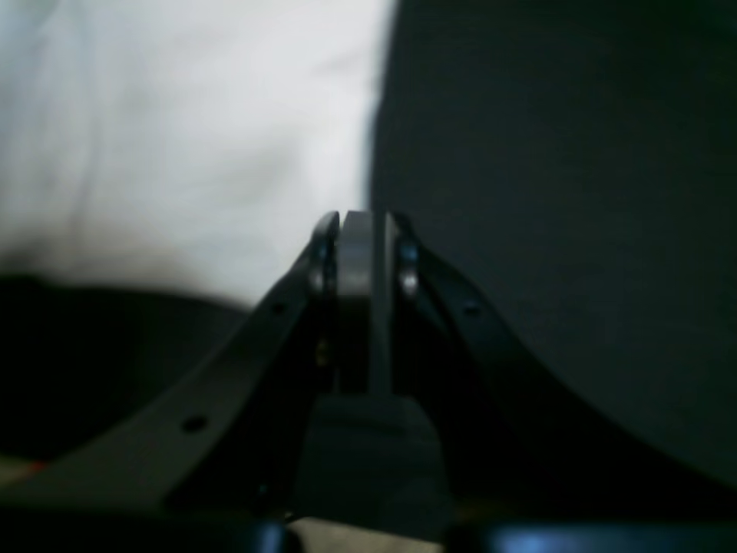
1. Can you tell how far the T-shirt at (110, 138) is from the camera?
19.4 centimetres
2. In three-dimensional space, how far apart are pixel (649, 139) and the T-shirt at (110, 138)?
25.6 centimetres
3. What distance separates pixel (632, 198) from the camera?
20.5 centimetres
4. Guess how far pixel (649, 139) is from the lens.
20.3 centimetres
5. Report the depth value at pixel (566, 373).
21.2 centimetres
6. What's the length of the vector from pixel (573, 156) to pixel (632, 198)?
3.6 centimetres
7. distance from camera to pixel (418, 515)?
21.5 centimetres
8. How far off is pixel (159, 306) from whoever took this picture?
20.4 centimetres
